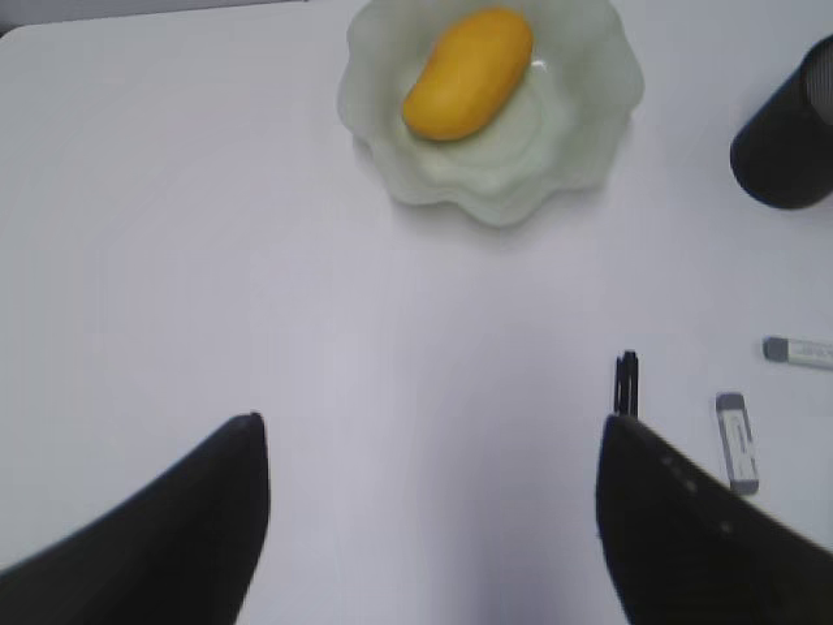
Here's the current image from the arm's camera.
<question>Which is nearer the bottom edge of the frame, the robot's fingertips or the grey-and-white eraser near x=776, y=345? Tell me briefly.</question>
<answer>The robot's fingertips are closer to the bottom edge than the grey-and-white eraser near x=776, y=345.</answer>
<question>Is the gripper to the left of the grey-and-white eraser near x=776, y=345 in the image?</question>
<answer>yes</answer>
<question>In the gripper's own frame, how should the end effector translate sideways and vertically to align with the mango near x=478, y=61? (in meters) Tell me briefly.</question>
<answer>Move 0.037 m to the right and 0.063 m up.</answer>
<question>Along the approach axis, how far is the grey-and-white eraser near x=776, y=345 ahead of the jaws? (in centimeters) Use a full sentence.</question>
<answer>Measured along the approach axis, the fingertips are short of the grey-and-white eraser near x=776, y=345 by 29.5 cm.</answer>
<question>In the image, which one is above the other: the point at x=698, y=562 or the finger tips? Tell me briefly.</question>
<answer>The finger tips appear above the point at x=698, y=562 in the image.</answer>
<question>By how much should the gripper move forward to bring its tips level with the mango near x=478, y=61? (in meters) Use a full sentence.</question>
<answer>For the fingertips to be even with the mango near x=478, y=61, the arm must advance 0.374 m.</answer>
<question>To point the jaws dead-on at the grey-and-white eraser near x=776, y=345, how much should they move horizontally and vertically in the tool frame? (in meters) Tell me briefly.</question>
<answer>You'd move 0.237 m to the right and 0.116 m down.</answer>
